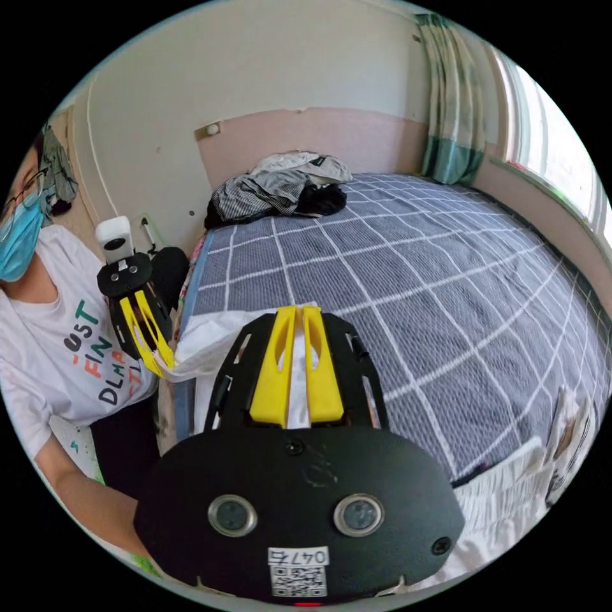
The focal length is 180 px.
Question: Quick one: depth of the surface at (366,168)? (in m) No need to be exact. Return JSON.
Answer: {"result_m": 1.03}

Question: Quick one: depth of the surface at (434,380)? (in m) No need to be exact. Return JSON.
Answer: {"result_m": 0.22}

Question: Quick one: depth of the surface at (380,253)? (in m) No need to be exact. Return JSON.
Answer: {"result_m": 0.42}

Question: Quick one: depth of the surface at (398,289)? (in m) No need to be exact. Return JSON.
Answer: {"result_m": 0.34}

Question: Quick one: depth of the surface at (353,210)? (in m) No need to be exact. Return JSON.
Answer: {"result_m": 0.57}

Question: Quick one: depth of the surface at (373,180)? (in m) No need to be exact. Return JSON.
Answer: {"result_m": 0.87}

